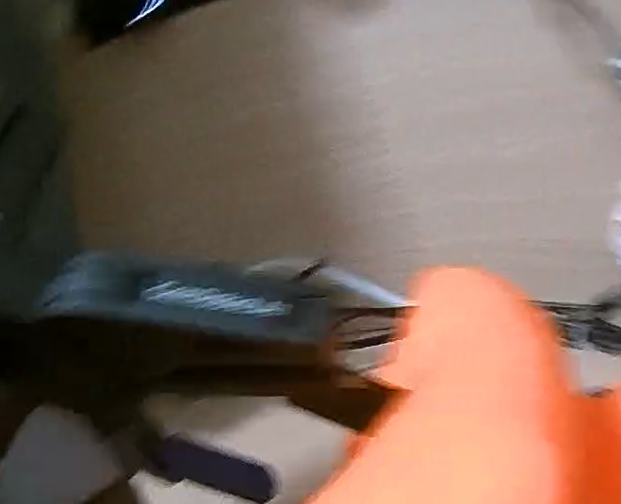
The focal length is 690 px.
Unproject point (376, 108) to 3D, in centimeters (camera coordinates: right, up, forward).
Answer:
(4.8, 11.4, 56.1)

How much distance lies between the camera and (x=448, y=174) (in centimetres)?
55.8

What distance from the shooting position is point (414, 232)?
0.575 m

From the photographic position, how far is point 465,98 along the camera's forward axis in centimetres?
54.0

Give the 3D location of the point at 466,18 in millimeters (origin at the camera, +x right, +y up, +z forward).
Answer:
(110, 185, 525)

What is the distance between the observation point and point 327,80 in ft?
1.857

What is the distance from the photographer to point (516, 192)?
54.4 centimetres

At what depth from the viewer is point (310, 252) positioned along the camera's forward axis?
604mm

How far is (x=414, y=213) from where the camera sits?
572mm

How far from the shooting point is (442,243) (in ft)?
1.870

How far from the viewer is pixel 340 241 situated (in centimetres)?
59.5
